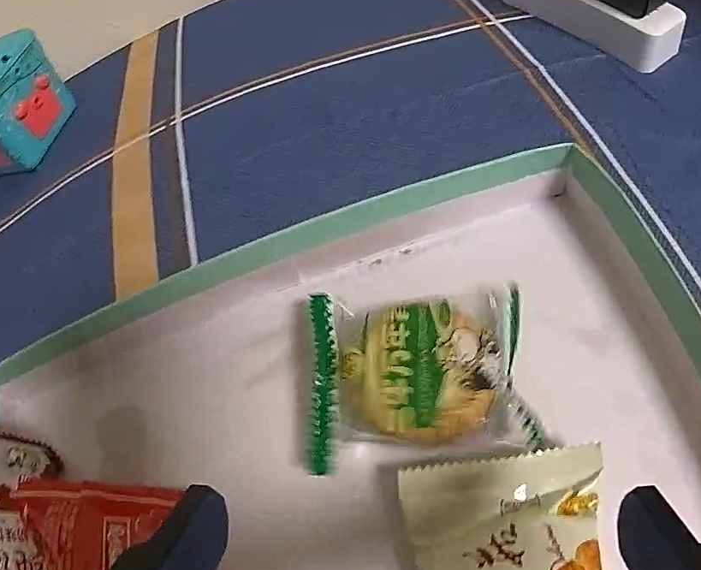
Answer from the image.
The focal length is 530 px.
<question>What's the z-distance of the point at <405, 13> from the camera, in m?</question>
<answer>Around 0.313 meters.</answer>
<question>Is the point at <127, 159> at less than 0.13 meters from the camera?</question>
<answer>No.</answer>
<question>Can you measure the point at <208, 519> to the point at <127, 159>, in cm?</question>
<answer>Around 25.8 centimeters.</answer>
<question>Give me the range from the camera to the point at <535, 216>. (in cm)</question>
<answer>Around 21.3 centimeters.</answer>
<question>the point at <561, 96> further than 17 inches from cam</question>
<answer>No.</answer>
